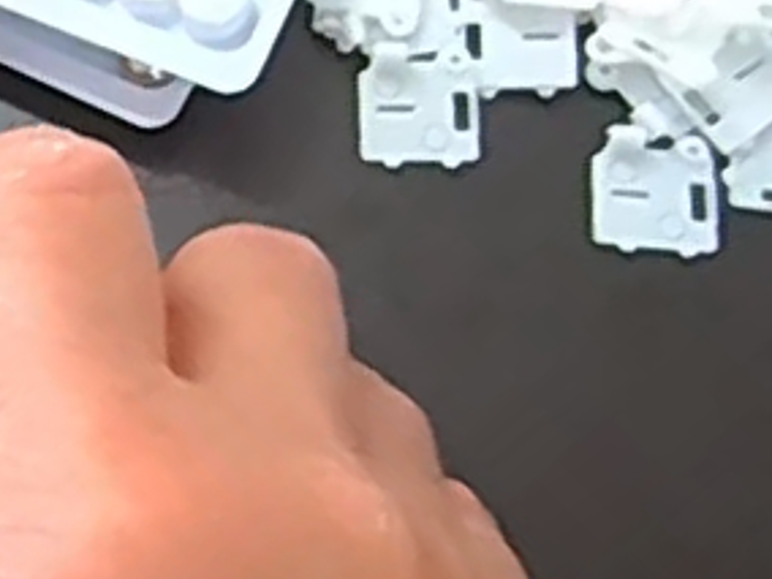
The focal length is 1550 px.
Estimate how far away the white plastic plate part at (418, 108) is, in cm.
26.7
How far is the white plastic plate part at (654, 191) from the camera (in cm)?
26.0
